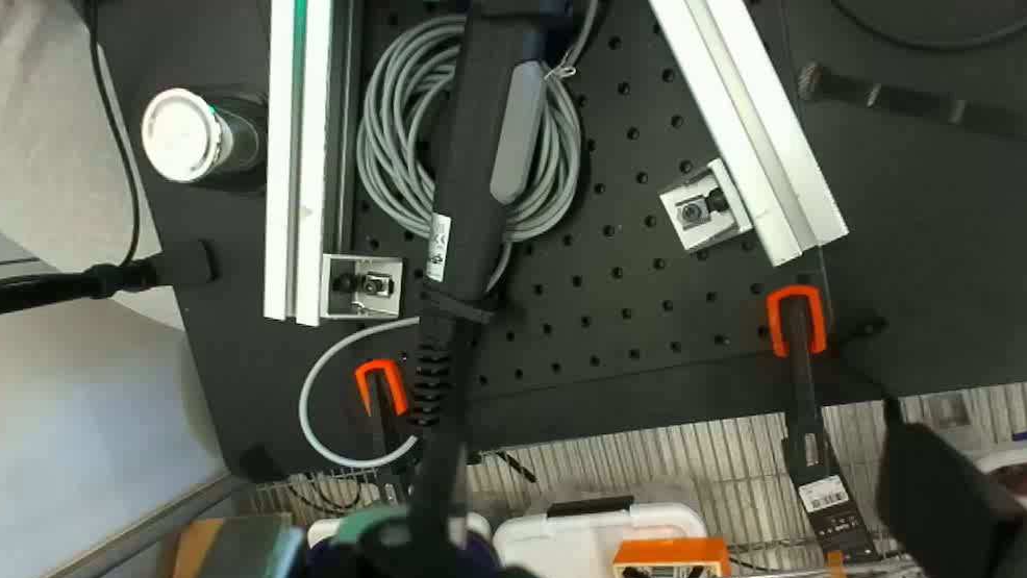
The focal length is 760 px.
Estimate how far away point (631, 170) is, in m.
0.449
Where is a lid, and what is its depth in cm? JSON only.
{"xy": [180, 123], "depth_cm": 46.1}
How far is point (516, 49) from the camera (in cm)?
40.1
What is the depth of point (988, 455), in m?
0.917
